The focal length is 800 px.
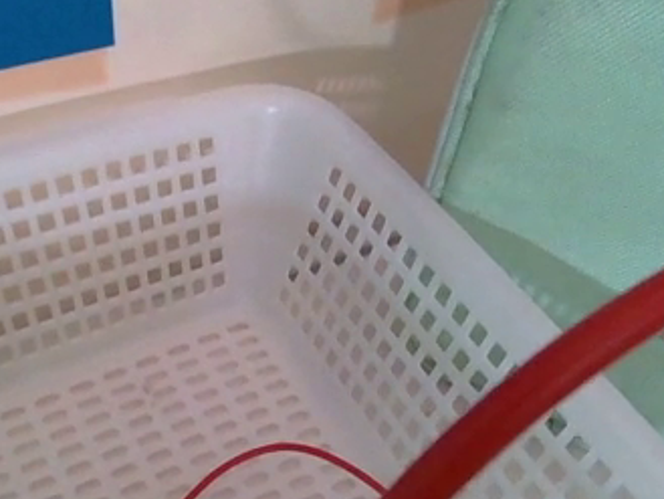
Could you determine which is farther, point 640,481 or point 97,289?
point 97,289

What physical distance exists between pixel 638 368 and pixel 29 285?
248 mm

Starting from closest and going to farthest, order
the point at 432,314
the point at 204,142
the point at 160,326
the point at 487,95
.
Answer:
1. the point at 487,95
2. the point at 432,314
3. the point at 204,142
4. the point at 160,326

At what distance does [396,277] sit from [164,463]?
12.3 cm

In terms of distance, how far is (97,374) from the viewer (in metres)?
0.347

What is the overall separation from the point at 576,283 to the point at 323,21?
165 millimetres

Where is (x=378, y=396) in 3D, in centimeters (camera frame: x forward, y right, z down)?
(33.2, 1.9, 6.2)

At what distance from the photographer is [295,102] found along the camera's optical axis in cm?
34.0

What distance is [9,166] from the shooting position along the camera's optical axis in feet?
0.967

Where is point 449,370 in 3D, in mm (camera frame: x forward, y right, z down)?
(299, 43, 46)

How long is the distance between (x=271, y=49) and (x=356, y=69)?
56 mm

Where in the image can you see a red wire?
(537, 386)

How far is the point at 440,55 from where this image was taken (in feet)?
1.421

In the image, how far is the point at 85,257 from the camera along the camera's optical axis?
33.3 centimetres

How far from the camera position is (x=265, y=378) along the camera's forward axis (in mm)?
359

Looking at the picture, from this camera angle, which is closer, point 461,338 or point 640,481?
point 640,481

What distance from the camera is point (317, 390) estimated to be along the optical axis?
35.5 centimetres

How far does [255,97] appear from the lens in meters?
0.340
